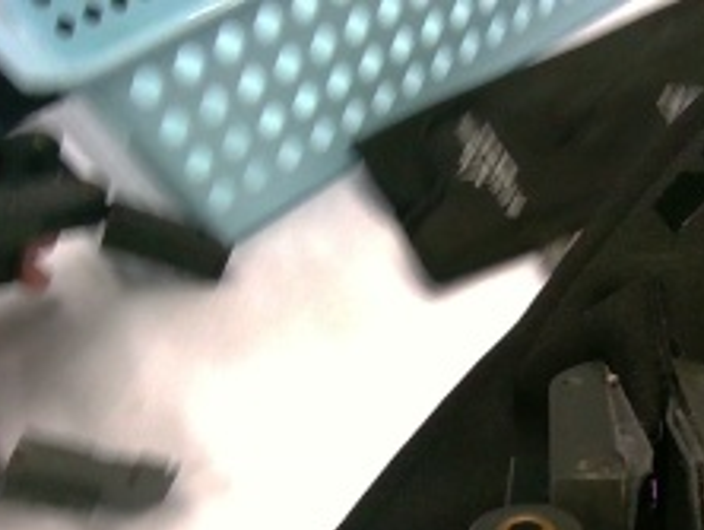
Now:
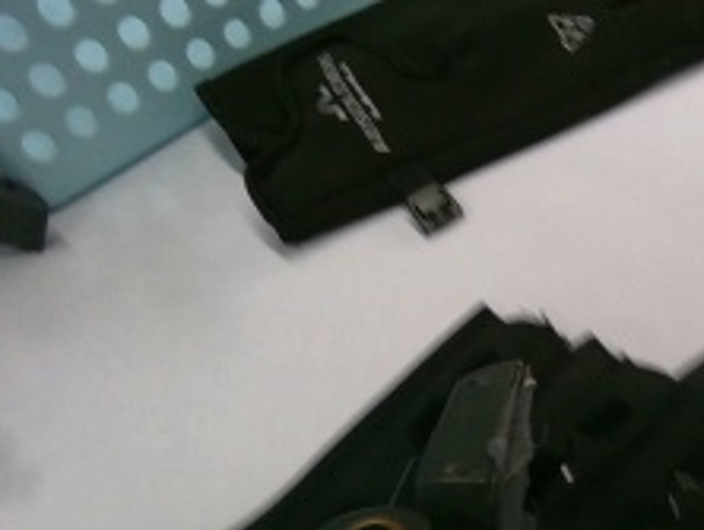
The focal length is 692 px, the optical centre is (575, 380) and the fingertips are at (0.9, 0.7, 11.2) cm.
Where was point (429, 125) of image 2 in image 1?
[561, 181]
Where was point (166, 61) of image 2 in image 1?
[325, 125]
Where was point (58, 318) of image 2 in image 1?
[236, 342]
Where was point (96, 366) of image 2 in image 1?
[274, 385]
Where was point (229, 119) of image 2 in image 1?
[386, 175]
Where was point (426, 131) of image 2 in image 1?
[559, 187]
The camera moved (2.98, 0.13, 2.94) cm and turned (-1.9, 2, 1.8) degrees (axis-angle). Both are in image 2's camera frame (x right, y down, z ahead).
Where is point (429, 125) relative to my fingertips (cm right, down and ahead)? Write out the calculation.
Same point in image 1: (561, 181)
Lens distortion: small
Without the rotation = (561, 181) rotated by (1.9, -2, -1.8) degrees = (530, 157)
Shift in x = 530 - 429 = 101 px
Pixels from centre = 530 - 575 = -45 px
Depth = (focal length × move right - pixels from centre × move ahead) / shift = (692 × 2.98 - (-45) × 2.94) / 101 = (2062.16 - (-132.3)) / 101 = 2194.46 / 101 = 21.7 cm
Right of the camera = (x - centre x) × depth / focal length = (429 - 575) × 21.7 / 692 = -4.6 cm
Down from the camera = (y - centre y) × depth / focal length = (125 - 380) × 21.7 / 692 = -8.0 cm
From the fingertips = (right, down, depth) - fingertips = (-4.6, -8.0, 21.7) - (0.9, 0.7, 11.2) = (-5.5, -8.7, 10.5) cm
Would closing now pinch that exact spot? no
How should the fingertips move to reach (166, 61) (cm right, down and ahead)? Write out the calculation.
Same point in image 1: (325, 125)
Lens distortion: small
Without the rotation = (325, 125) rotated by (1.9, -2, -1.8) degrees = (285, 104)
Shift in x = 285 - 166 = 119 px
Pixels from centre = 285 - 575 = -290 px
Depth = (focal length × move right - pixels from centre × move ahead) / shift = (692 × 2.98 - (-290) × 2.94) / 119 = (2062.16 - (-852.6)) / 119 = 2914.76 / 119 = 24.5 cm
Right of the camera ≈ -14.7 cm
Down from the camera ≈ -11.4 cm
From the fingertips = (right, down, depth) - fingertips = (-14.7, -11.4, 24.5) - (0.9, 0.7, 11.2) = (-15.6, -12.1, 13.3) cm
Would closing now pinch that exact spot? no
